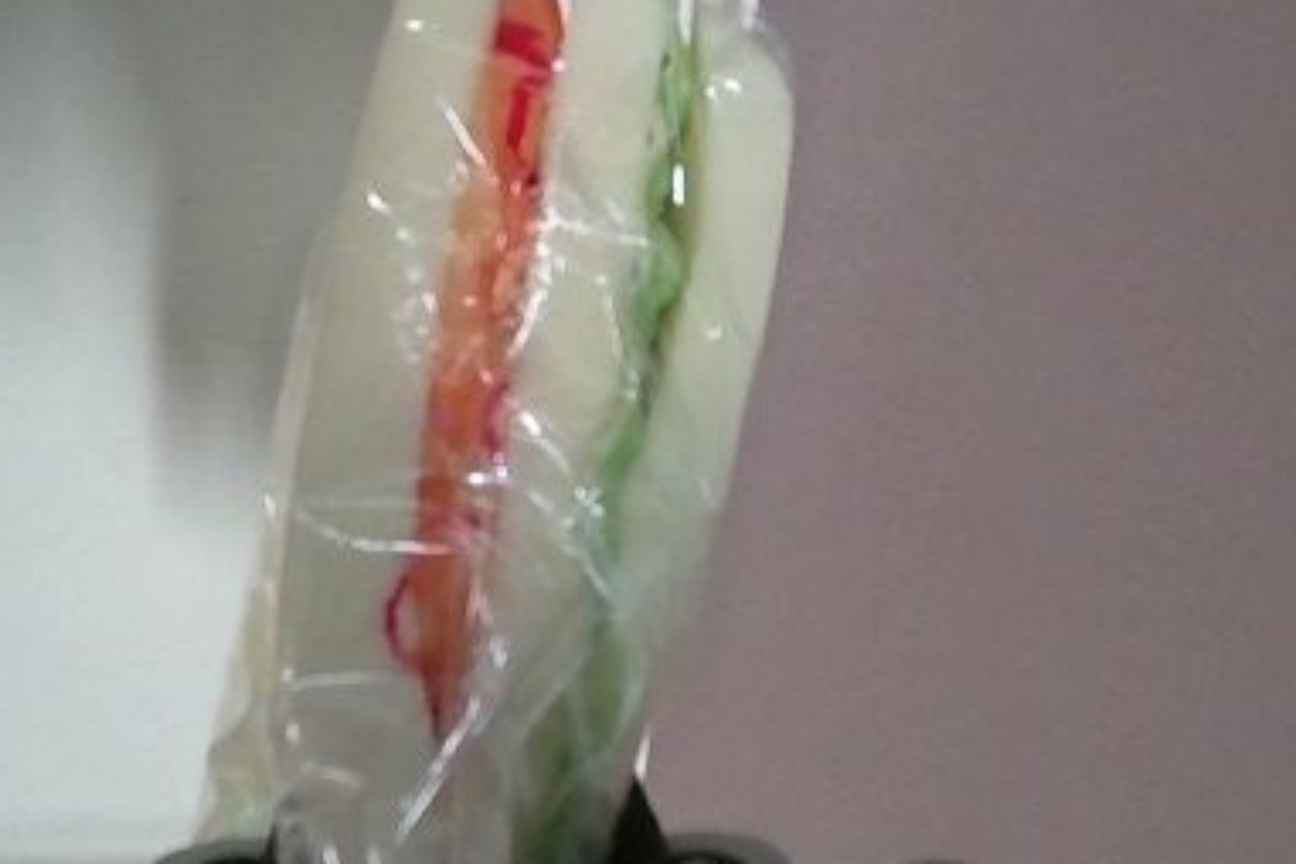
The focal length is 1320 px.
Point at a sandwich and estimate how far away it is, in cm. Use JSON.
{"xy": [522, 491], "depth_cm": 12.7}
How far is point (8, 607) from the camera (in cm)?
29.0
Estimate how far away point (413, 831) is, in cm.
11.5
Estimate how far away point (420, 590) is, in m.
0.123
